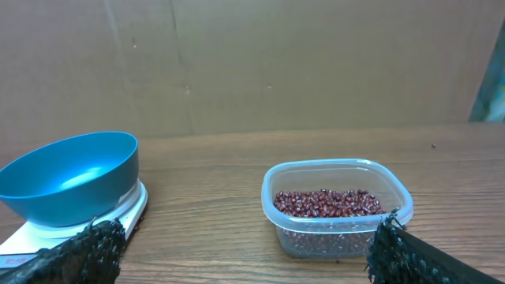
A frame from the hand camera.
With x increasing rightward, is the step dx from the image centre to the white scale at 35,237 positive?
no
Poking the blue bowl at 55,197 so it moves toward the image's vertical centre line: right or left side?
left
A puck slides from the blue bowl at 55,197 horizontally toward the right border of the image. Will it go over the image's central vertical line?
yes
